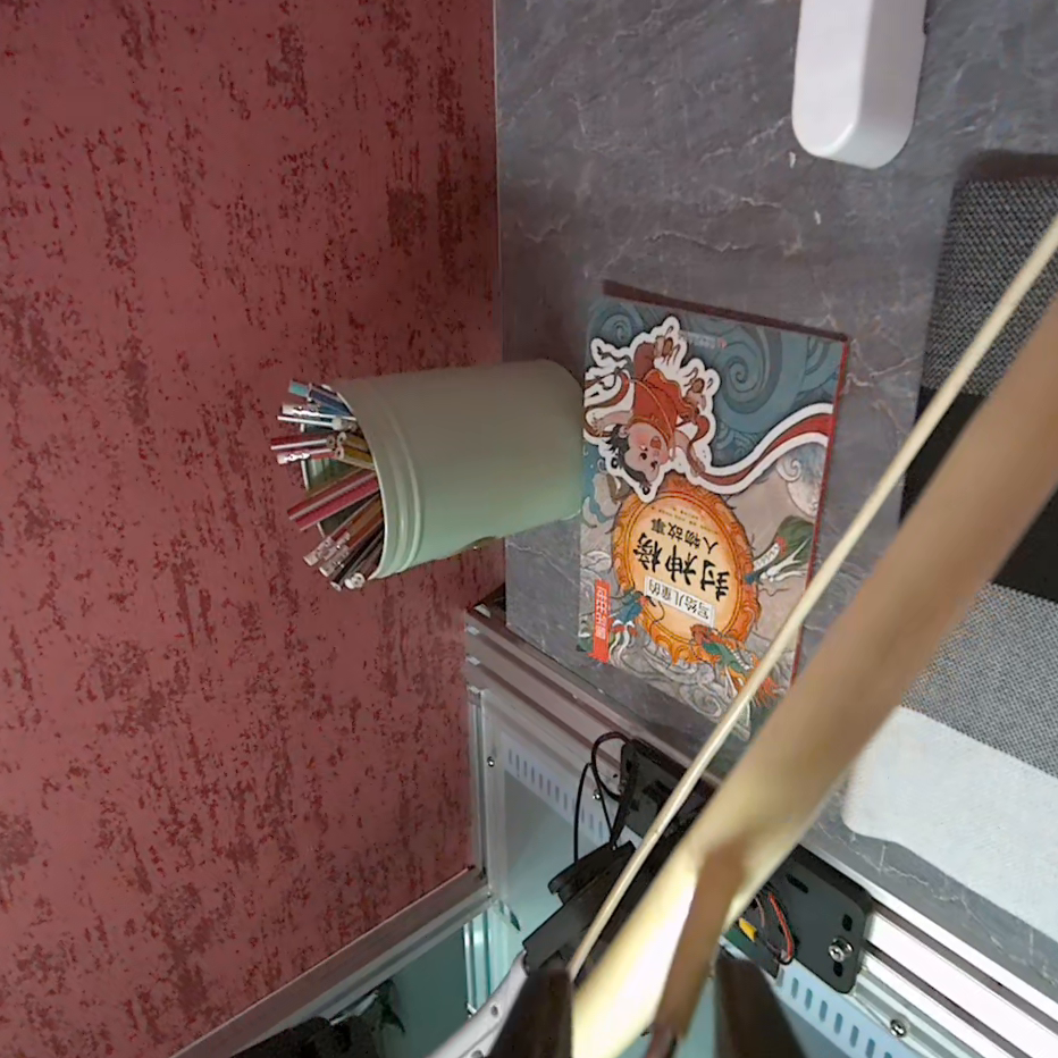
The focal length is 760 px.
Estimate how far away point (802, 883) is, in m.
0.466
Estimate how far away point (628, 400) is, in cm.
46.4
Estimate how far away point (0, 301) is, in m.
0.404
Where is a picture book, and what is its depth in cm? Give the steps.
Position in the image: (711, 391)
Edges: (662, 687), (721, 313)
Size in the image = √((721 − 662)² + (687 − 313)²) = 379 px
Actual size ≈ 22.6 cm
Depth = focal length × actual size / size in the image = 760 × 22.6 / 379 = 45.3 cm
